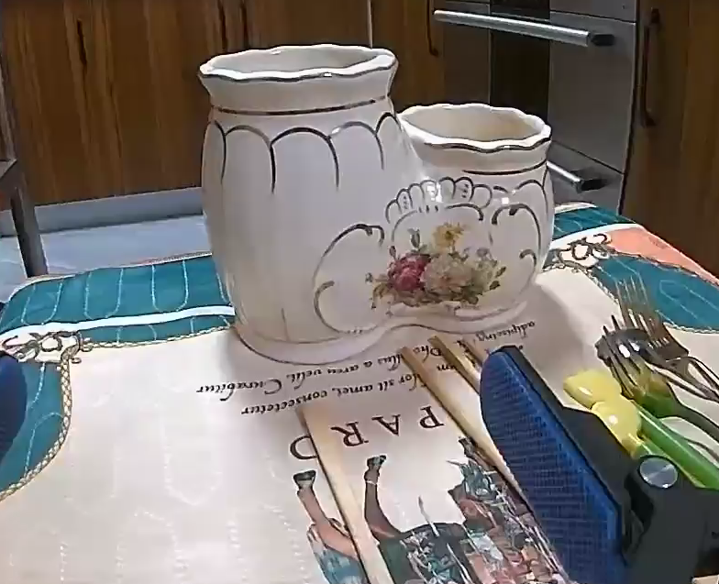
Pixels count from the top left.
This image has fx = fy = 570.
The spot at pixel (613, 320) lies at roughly 29 cm from the camera.
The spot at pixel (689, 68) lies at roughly 56 cm from the camera.
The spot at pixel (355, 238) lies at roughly 22 cm from the camera.
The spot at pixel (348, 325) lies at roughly 25 cm from the camera.
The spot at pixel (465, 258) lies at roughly 25 cm from the camera.
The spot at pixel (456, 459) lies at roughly 21 cm from the camera.
